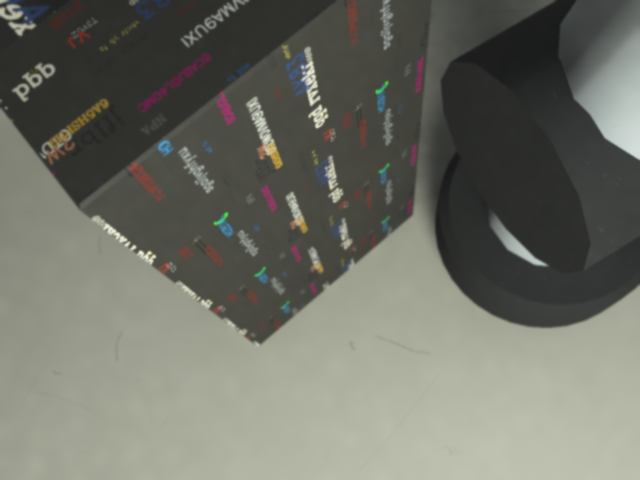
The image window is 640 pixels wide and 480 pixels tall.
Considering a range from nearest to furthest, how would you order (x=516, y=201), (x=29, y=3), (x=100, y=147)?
(x=100, y=147) < (x=516, y=201) < (x=29, y=3)

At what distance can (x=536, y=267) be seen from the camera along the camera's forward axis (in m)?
0.277

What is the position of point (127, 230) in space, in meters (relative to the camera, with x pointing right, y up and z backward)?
(-0.043, 0.002, -0.153)

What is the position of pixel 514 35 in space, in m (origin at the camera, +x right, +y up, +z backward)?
(0.053, 0.055, -0.186)

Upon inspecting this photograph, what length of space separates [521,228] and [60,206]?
0.766 ft

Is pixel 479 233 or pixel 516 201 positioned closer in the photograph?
pixel 516 201

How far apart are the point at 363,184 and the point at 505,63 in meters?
0.076

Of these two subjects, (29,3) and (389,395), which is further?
(389,395)

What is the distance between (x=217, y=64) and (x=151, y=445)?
216 millimetres

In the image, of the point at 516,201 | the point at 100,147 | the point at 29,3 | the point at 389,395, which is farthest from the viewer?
the point at 389,395

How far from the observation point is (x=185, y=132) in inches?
5.49

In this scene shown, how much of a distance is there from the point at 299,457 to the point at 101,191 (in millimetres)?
197

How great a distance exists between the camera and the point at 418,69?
0.197m

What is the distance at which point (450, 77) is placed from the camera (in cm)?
20.2

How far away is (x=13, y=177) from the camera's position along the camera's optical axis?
35.3 centimetres

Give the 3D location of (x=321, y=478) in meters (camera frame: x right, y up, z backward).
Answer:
(0.001, -0.103, -0.295)

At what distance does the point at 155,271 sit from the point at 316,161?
15.9cm

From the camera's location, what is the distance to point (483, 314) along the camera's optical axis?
1.013 feet

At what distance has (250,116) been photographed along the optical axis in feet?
0.500

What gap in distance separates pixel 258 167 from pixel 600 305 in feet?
0.548

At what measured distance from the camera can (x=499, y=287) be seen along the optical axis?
277 mm

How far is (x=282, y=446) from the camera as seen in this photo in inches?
11.84
